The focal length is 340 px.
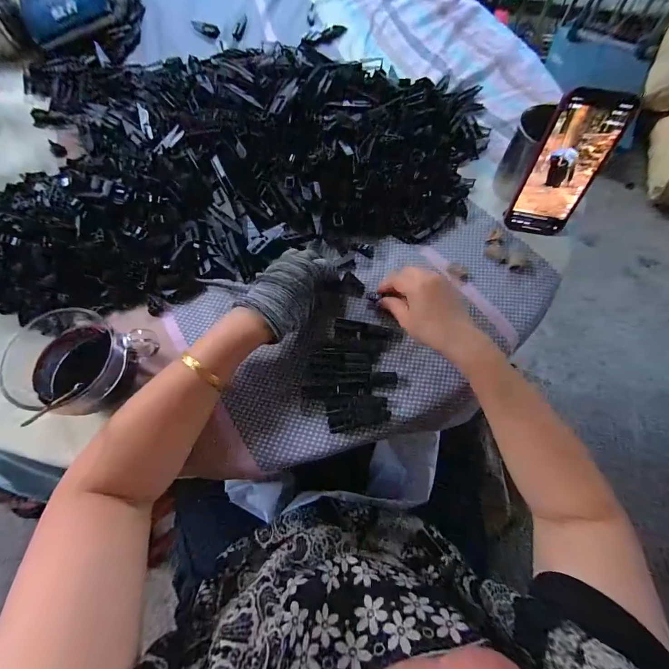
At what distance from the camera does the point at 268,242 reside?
40.8 centimetres

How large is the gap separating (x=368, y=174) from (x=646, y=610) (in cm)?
49.5

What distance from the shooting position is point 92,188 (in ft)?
1.332

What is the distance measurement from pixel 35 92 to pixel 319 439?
2.428ft

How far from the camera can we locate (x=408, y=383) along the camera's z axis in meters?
0.375

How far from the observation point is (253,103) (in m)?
0.444

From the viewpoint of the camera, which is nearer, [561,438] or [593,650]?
[593,650]

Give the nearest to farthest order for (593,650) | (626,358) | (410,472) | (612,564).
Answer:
(593,650) < (612,564) < (410,472) < (626,358)

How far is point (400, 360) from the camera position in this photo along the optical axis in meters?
0.383

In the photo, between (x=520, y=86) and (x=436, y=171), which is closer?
(x=436, y=171)

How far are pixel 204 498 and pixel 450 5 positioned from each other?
43.49 inches

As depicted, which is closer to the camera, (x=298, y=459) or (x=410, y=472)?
(x=298, y=459)

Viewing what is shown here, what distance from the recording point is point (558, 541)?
0.315m

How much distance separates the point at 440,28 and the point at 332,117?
460 mm

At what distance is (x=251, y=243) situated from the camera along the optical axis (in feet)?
1.345

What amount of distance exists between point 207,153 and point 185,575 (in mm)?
630

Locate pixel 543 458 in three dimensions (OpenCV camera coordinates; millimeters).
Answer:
(209, 124, 338)

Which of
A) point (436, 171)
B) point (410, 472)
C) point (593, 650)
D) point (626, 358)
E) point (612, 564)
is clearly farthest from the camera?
point (626, 358)

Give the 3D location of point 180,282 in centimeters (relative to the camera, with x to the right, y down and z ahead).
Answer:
(-18.6, -6.3, 41.1)

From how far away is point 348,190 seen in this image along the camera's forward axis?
1.415 feet

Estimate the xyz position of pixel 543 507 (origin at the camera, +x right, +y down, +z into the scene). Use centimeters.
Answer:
(20.4, 17.0, 33.2)

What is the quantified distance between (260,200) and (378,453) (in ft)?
1.526

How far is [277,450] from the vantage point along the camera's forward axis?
0.344 meters
